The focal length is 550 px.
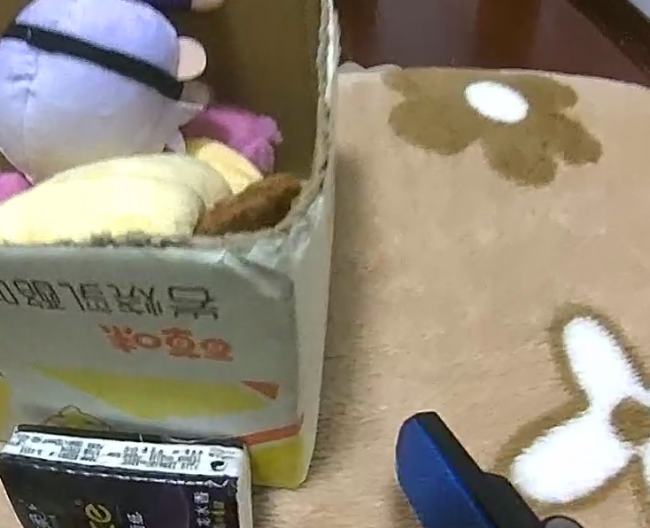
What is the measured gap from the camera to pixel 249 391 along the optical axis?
0.355ft

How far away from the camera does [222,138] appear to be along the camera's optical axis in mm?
187

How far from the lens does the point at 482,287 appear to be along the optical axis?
8.15 inches

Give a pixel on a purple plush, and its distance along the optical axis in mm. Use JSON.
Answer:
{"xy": [94, 74], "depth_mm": 138}

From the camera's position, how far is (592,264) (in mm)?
212

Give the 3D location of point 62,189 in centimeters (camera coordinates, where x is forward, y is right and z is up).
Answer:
(10.4, -5.4, 1.6)

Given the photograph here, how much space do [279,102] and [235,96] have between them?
0.018m

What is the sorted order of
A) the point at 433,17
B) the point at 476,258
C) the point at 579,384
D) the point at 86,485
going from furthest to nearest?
the point at 433,17, the point at 476,258, the point at 579,384, the point at 86,485

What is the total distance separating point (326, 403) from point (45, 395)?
0.301 ft

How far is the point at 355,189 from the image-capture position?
0.242m

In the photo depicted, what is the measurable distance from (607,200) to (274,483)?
0.195 m

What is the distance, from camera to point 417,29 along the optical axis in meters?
1.321

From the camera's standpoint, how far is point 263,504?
0.509 feet

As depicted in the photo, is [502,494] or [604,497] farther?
[604,497]

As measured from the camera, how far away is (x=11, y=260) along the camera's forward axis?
0.256 ft

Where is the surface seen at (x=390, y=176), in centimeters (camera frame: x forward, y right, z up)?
(24.6, 3.0, 3.9)

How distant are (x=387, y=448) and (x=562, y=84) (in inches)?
9.44

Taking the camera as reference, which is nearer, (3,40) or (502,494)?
(502,494)
